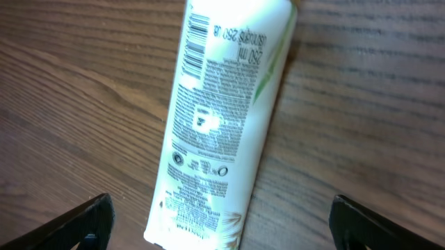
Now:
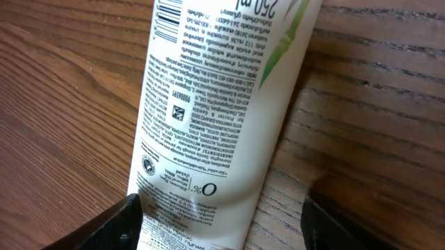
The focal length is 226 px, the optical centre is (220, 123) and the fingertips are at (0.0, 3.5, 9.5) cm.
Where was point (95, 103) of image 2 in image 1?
[119, 114]
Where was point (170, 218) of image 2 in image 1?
[194, 195]
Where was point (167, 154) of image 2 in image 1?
[194, 150]
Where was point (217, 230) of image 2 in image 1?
[228, 200]
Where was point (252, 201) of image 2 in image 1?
[251, 179]
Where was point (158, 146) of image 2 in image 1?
[187, 145]
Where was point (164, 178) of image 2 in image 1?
[191, 166]
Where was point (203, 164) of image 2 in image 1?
[218, 155]
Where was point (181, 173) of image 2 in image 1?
[203, 162]
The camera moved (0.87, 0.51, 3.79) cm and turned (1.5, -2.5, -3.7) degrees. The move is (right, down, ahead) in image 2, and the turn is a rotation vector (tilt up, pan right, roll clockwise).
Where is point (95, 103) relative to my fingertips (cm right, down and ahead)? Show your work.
Same point in image 1: (119, 114)
Lens distortion: small
Without the rotation = (119, 114) rotated by (-1.5, 2.5, 3.7) degrees = (131, 114)
Parallax in x = 131 - 95 = 36 px
Pixels from centre = 131 - 220 = -89 px
Depth = (focal length * move right - pixels from centre * move ahead) / parallax = (226 * 0.87 - (-89) * 3.79) / 36 = (196.62 - (-337.31)) / 36 = 533.93 / 36 = 14.8 cm
Right of the camera = (x - centre x) * depth / focal length = (95 - 220) * 14.8 / 226 = -8.2 cm
Down from the camera = (y - centre y) * depth / focal length = (103 - 123) * 14.8 / 226 = -1.3 cm
From the fingertips = (right, down, depth) - fingertips = (-8.2, -1.3, 14.8) - (0.0, 3.5, 9.5) = (-8.2, -4.8, 5.3) cm
Between the fingers? no
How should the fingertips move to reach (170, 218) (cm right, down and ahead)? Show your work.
Same point in image 1: (194, 195)
Lens distortion: small
Without the rotation = (194, 195) rotated by (-1.5, 2.5, 3.7) degrees = (199, 200)
Parallax in x = 199 - 170 = 29 px
Pixels from centre = 199 - 220 = -21 px
Depth = (focal length * move right - pixels from centre * move ahead) / parallax = (226 * 0.87 - (-21) * 3.79) / 29 = (196.62 - (-79.59)) / 29 = 276.21 / 29 = 9.5 cm
Right of the camera = (x - centre x) * depth / focal length = (170 - 220) * 9.5 / 226 = -2.1 cm
Down from the camera = (y - centre y) * depth / focal length = (218 - 123) * 9.5 / 226 = 4.0 cm
From the fingertips = (right, down, depth) - fingertips = (-2.1, 4.0, 9.5) - (0.0, 3.5, 9.5) = (-2.1, 0.5, 0.0) cm
Between the fingers? maybe
